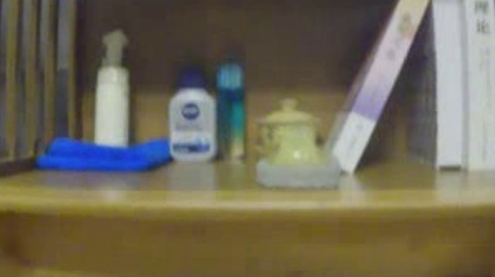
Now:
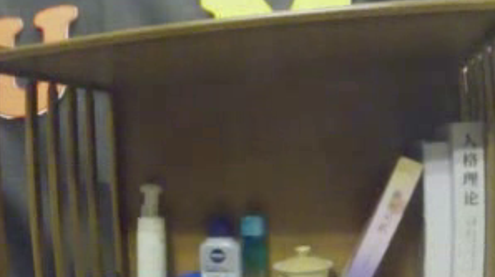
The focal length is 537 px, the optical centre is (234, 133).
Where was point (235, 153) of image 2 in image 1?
[207, 10]
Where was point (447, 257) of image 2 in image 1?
[460, 95]
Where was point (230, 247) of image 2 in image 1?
[204, 102]
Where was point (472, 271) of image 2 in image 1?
[488, 107]
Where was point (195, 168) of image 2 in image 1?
[165, 20]
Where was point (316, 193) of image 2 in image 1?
[298, 50]
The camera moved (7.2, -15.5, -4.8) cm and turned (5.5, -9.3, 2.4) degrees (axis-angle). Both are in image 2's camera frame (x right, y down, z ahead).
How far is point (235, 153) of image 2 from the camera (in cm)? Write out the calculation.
Same point in image 1: (207, 10)
Lens distortion: too large to triangulate
Depth by eye ≈ 76.6 cm
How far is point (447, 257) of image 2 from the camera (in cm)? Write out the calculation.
Same point in image 1: (460, 95)
Lens distortion: too large to triangulate
Depth by eye ≈ 52.9 cm
